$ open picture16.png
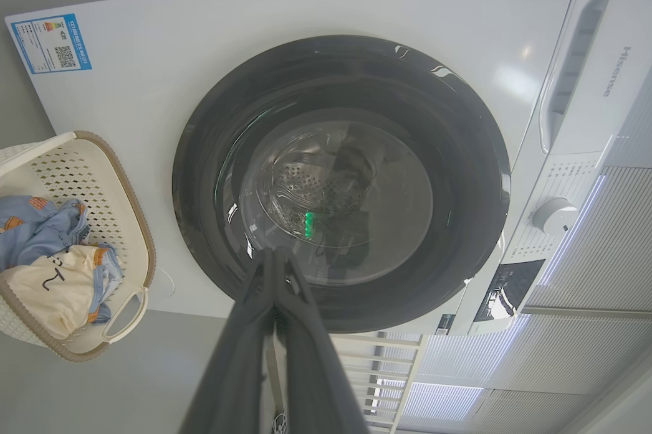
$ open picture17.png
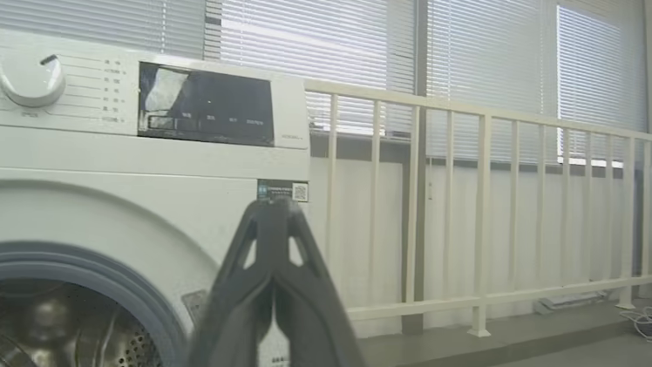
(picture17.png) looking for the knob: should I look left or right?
Left
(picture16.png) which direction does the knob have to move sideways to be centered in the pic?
Left
